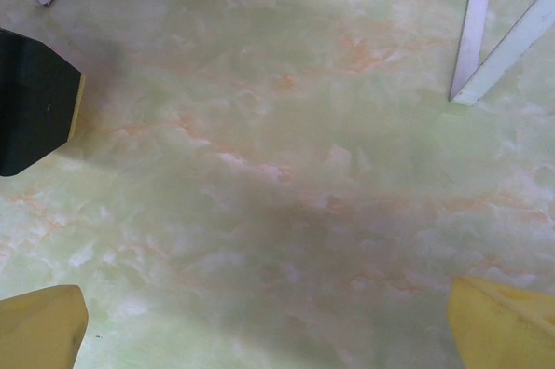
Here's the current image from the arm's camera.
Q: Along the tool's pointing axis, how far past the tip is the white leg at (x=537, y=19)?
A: 0.082 metres
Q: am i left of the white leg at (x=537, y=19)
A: yep
